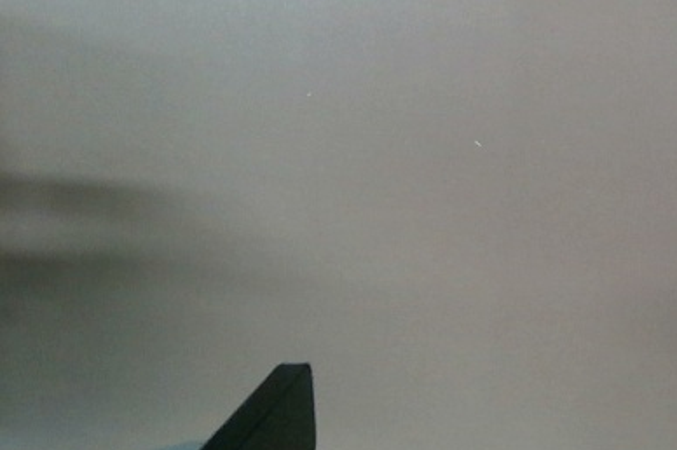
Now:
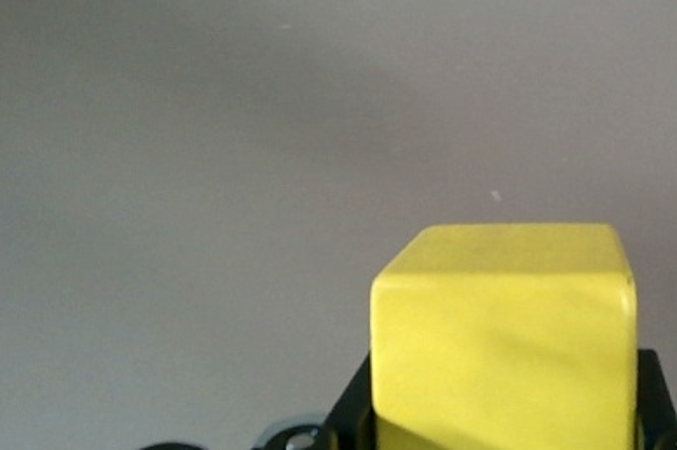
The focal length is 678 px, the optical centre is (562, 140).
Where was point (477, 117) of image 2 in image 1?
[449, 101]
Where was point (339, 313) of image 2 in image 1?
[413, 264]
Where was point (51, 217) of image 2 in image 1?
[208, 283]
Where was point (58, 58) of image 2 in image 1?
[179, 177]
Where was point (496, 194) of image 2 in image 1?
[479, 143]
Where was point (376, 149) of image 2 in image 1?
[396, 148]
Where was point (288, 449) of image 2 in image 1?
on the gripper
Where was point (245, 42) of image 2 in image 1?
[291, 117]
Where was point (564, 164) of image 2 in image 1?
[512, 107]
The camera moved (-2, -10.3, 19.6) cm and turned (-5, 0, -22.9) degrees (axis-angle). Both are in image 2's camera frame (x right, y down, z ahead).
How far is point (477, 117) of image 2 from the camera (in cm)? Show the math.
Match in image 1: (449, 101)
Lens distortion: small
With the camera's turn undone = (449, 101) rotated by (5, 0, 22.9) degrees = (484, 1)
Disparity in y = 1 − 117 = -116 px
Pixels from centre = 1 − 140 = -139 px
Depth = (focal length × move down − pixels from centre × move ahead) / disparity = (678 × (-10.3) − (-139) × 19.6) / (-116) = (-6983.4 − (-2724.4)) / (-116) = -4259 / (-116) = 36.7 cm
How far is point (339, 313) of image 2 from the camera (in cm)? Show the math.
Match in image 1: (413, 264)
Lens distortion: small
With the camera's turn undone = (413, 264) rotated by (5, 0, 22.9) degrees = (390, 138)
Disparity in y = 138 − 313 = -175 px
Pixels from centre = 138 − 140 = -2 px
Depth = (focal length × move down − pixels from centre × move ahead) / disparity = (678 × (-10.3) − (-2) × 19.6) / (-175) = (-6983.4 − (-39.2)) / (-175) = -6944.2 / (-175) = 39.7 cm
